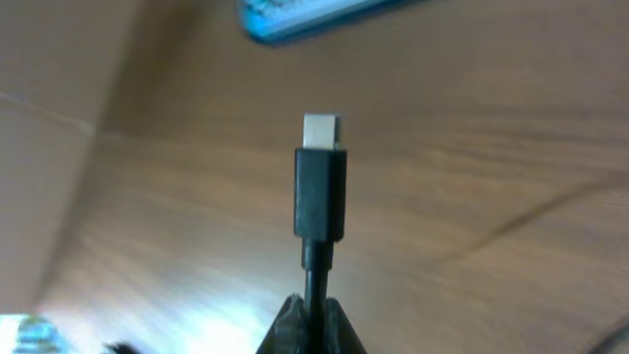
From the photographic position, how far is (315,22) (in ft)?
0.338

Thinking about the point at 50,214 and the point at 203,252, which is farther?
the point at 50,214

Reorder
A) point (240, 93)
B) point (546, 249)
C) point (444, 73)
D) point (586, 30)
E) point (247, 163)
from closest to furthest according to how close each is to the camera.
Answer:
point (546, 249) → point (586, 30) → point (444, 73) → point (247, 163) → point (240, 93)

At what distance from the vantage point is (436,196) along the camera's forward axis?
31.3cm

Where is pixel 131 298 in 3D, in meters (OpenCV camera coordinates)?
(-0.278, 0.184, 0.542)

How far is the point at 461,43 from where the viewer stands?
342 millimetres

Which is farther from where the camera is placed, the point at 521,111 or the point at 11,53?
the point at 11,53

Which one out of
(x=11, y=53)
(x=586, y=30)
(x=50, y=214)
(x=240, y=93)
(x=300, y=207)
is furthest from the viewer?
(x=50, y=214)

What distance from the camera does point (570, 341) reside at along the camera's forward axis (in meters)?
0.233

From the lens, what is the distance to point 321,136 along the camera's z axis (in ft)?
0.285

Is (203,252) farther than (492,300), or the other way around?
(203,252)

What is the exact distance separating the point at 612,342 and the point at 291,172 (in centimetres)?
31.4

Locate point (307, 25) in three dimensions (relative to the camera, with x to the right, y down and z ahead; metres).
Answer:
(-0.002, -0.044, 0.105)

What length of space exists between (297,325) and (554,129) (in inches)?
11.11

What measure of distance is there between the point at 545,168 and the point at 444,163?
77 mm

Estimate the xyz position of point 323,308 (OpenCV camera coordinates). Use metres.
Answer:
(0.002, 0.031, 0.083)

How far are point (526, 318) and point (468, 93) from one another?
19.0 centimetres

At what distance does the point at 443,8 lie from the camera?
0.363 meters

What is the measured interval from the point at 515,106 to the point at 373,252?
6.86 inches

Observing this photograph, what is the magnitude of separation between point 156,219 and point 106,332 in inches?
7.59

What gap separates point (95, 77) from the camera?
31.15 inches

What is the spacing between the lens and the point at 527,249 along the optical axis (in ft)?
0.857

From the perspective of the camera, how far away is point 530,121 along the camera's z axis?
0.936ft
